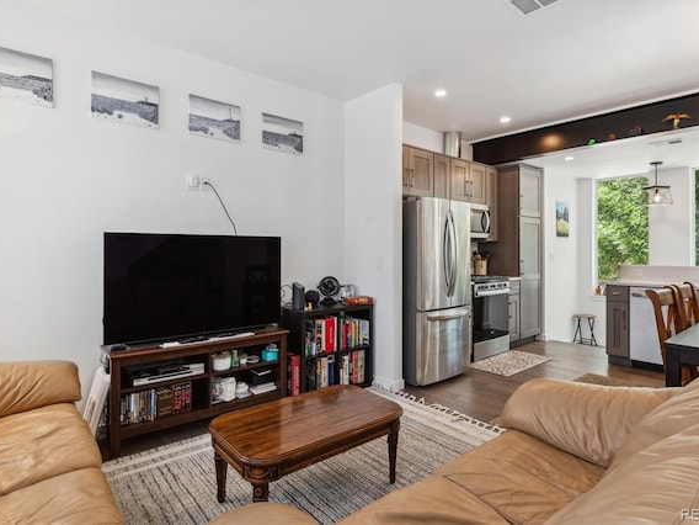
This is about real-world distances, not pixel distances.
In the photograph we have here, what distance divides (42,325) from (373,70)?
309 cm

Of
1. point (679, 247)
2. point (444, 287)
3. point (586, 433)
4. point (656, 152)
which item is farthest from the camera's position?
point (679, 247)

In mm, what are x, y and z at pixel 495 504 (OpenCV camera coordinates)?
(465, 769, 1268)

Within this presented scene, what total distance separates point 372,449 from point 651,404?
161 cm

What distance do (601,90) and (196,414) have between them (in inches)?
177

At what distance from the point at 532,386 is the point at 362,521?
110cm

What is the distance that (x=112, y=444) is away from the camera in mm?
2523

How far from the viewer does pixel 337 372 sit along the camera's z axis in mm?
3674

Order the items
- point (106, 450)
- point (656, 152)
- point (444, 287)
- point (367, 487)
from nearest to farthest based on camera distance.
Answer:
point (367, 487), point (106, 450), point (444, 287), point (656, 152)

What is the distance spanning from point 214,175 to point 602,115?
413 cm

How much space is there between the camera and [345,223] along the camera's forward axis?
4185mm

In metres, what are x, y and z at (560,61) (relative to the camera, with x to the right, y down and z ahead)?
(1.73, -1.65, 3.24)

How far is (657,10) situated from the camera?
2530 millimetres

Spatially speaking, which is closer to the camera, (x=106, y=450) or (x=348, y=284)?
(x=106, y=450)

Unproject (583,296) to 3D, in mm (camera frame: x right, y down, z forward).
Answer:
(3938, 567, 6618)

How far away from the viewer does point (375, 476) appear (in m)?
2.27

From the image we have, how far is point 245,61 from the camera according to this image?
336 cm

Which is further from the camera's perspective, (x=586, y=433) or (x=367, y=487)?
(x=367, y=487)

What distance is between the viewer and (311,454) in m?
1.78

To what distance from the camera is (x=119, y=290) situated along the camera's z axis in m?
2.67

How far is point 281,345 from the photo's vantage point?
325 cm

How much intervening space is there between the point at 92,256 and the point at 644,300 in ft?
17.2

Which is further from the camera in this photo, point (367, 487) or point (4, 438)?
point (367, 487)
